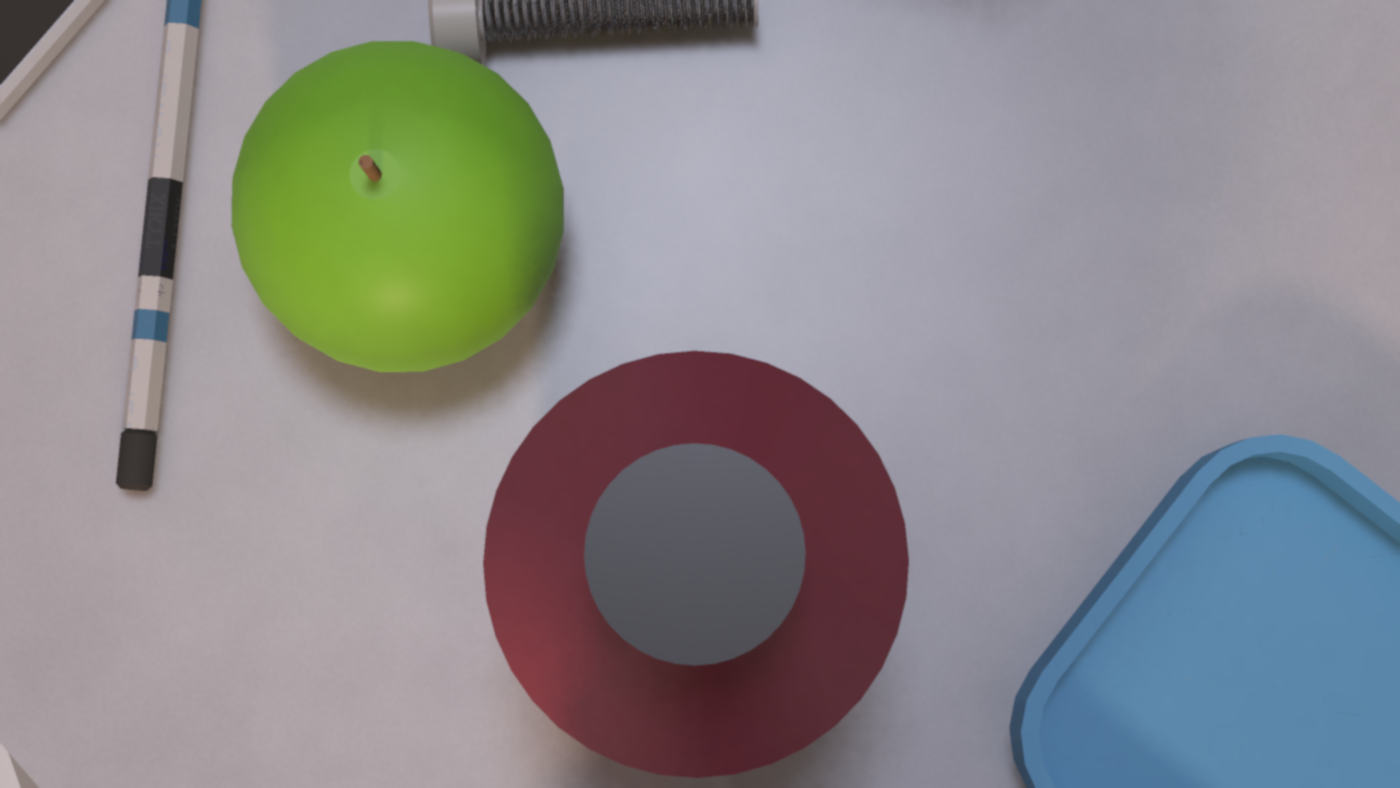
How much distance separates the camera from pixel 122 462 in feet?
1.337

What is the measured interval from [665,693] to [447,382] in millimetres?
136

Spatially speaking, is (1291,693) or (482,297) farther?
(1291,693)

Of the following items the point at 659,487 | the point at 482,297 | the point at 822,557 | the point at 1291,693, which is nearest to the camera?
the point at 659,487

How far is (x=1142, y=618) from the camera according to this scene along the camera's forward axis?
16.04 inches

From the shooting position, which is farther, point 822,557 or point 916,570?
point 916,570

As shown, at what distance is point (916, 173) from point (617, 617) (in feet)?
0.572

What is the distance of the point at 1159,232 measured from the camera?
419mm

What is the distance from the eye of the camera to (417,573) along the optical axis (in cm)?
41.2

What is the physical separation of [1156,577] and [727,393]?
137 mm

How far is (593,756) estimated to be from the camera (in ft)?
1.337

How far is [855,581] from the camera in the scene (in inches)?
11.96

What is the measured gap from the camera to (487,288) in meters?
0.371

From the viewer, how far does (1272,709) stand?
0.405 m

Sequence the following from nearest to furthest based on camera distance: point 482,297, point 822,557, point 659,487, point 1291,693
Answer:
point 659,487 < point 822,557 < point 482,297 < point 1291,693

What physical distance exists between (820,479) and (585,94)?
147mm

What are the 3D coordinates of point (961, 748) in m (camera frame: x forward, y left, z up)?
(0.408, -0.053, -0.071)

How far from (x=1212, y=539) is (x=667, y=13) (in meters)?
0.153

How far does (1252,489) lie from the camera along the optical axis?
0.410 meters

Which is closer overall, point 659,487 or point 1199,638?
point 659,487

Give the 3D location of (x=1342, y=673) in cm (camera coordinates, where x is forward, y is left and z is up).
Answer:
(40.6, -12.9, -5.6)

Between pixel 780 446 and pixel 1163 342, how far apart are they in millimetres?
143

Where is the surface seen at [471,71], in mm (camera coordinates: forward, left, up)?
(377, 42, 60)
